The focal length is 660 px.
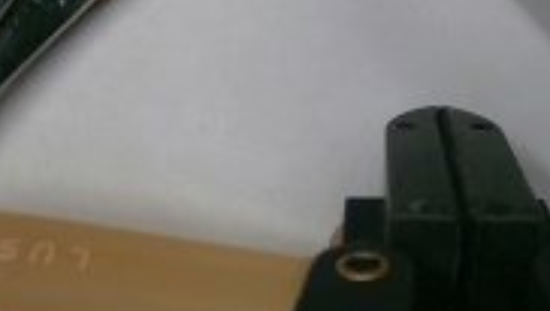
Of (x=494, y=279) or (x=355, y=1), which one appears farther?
(x=355, y=1)

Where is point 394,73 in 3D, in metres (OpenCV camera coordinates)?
(0.022, -0.015, 0.118)

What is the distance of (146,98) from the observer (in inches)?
4.96

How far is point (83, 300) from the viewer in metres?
0.105

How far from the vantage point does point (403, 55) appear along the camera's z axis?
0.388 feet

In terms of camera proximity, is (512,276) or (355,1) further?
(355,1)

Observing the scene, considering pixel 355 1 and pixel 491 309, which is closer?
pixel 491 309

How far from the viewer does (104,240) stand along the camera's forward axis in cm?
10.5

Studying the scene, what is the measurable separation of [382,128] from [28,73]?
2.69 inches

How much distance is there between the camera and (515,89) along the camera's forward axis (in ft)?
0.368

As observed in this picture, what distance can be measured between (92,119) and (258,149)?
1.26 inches

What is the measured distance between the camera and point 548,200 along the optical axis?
10.6cm

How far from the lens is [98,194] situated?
4.81 inches

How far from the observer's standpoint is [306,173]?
0.380 ft

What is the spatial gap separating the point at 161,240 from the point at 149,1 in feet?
0.171

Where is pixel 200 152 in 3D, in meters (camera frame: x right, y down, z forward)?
(-0.013, -0.001, 0.121)

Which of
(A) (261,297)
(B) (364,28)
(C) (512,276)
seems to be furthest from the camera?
(B) (364,28)

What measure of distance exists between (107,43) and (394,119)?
5.8 cm

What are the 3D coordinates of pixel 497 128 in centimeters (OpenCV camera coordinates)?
(3.2, -0.4, 9.1)

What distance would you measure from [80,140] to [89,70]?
0.014m

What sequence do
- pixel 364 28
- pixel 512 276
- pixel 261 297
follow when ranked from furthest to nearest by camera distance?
pixel 364 28 → pixel 261 297 → pixel 512 276

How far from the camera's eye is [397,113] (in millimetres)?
115
